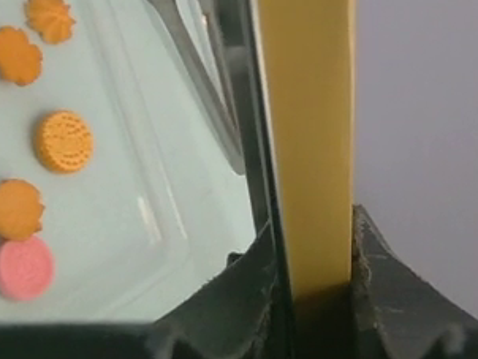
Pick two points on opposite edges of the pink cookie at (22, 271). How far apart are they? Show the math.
True size ≈ 4.0 cm
Edges: (22, 241), (22, 299)
Size in pixels = 299 - 241 = 58 px
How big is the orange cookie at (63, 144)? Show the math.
True size ≈ 4.8 cm
Edges: (63, 111), (63, 173)
Size in pixels = 173 - 111 = 62 px
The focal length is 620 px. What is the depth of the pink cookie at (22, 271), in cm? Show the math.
Distance = focal length * true size / size in pixels = 620 * 4.0 / 58 = 42.8 cm
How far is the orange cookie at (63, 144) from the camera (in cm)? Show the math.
Distance = focal length * true size / size in pixels = 620 * 4.8 / 62 = 48.0 cm
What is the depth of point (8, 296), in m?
0.411
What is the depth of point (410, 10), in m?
0.813
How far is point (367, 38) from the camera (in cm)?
84.1
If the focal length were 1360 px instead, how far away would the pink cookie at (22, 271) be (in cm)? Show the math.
Distance = focal length * true size / size in pixels = 1360 * 4.0 / 58 = 93.8 cm
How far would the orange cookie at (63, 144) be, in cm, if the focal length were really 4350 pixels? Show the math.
Distance = focal length * true size / size in pixels = 4350 * 4.8 / 62 = 336.8 cm
